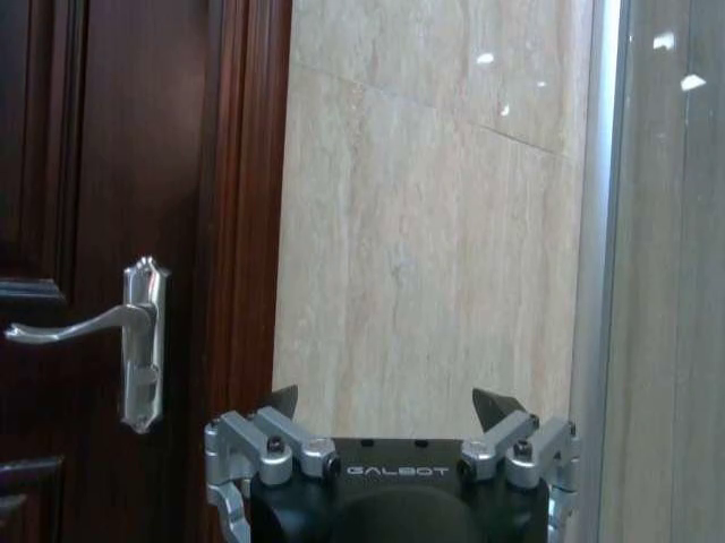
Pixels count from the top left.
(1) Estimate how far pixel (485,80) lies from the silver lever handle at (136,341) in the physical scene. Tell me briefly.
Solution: approx 47.6 centimeters
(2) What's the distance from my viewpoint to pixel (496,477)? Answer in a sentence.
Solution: It's roughly 11.8 centimeters from the lens.
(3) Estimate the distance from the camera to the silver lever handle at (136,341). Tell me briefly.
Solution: 38.2 centimeters, roughly.
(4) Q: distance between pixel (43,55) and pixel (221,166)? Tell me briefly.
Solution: 20.1 centimeters
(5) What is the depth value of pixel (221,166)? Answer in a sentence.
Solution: It's about 33.6 centimeters away.
